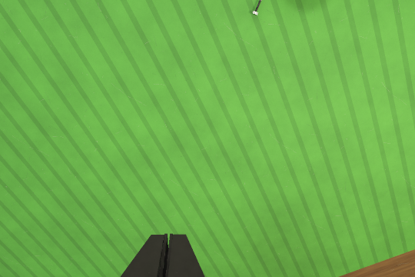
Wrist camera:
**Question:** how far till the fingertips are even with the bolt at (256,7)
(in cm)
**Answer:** 25.4 cm.

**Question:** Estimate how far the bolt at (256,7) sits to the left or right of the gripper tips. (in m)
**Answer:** 0.091 m to the right.

